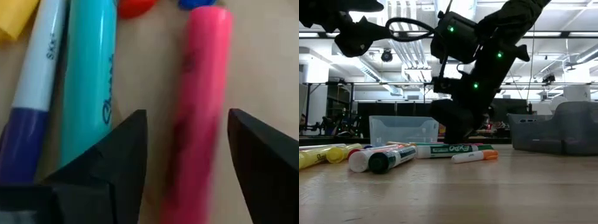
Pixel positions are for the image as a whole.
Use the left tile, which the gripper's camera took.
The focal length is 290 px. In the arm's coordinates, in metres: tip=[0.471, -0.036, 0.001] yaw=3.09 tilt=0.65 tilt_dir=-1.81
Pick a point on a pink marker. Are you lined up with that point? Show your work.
Pink marker: at (196, 99)
Where the gripper would land if lowered vertically: (193, 125)
Error right in the image: about -0.001 m
Error up in the image: about 0.009 m
Image right, in the arm's axes = (cos(yaw), sin(yaw)) = (cos(3.09), sin(3.09)) = (-0.999, 0.052)
Image up, in the arm's axes = (-sin(yaw), cos(yaw)) = (-0.052, -0.999)
Move = error right * image right + error up * image up = -0.001 * (-0.999, 0.052) + 0.009 * (-0.052, -0.999) = (0.001, -0.009) m
New position = tip + move = (0.471, -0.036) + (0.001, -0.009) = (0.472, -0.045) m
Length of the move = sqrt(0.001^2 + (-0.009)^2) = 0.009 m
Lined up (within 0.02 m)? 0.009 < 0.02, so yes
